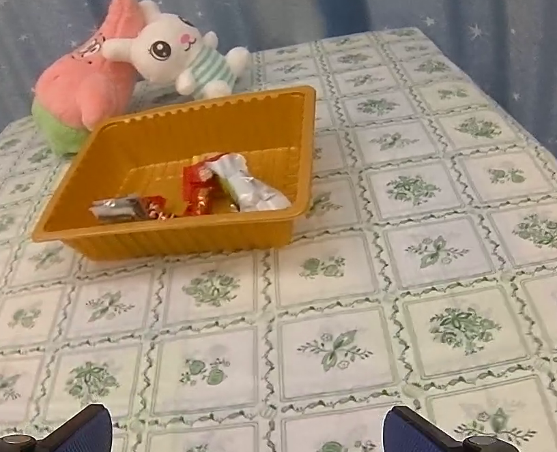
Operator: Depth-wise, which is further back, the orange plastic tray at (284, 106) or the white bunny plush at (175, 52)? Format: JSON
Robot: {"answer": "white bunny plush"}
Operator: Which one is closer up, the spot at pixel (523, 284) or the spot at pixel (522, 413)? Format: JSON
Robot: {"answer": "spot at pixel (522, 413)"}
Operator: Determine whether the spot at pixel (396, 232) or the spot at pixel (502, 322) is closer to the camera. Format: JSON
Robot: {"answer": "spot at pixel (502, 322)"}
Operator: Could you check if the spot at pixel (162, 24) is closer to the camera than 1 metre? Format: JSON
Robot: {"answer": true}
Operator: Quick one: depth of the spot at pixel (334, 379)? I need it in metres. Format: JSON
Robot: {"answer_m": 0.35}
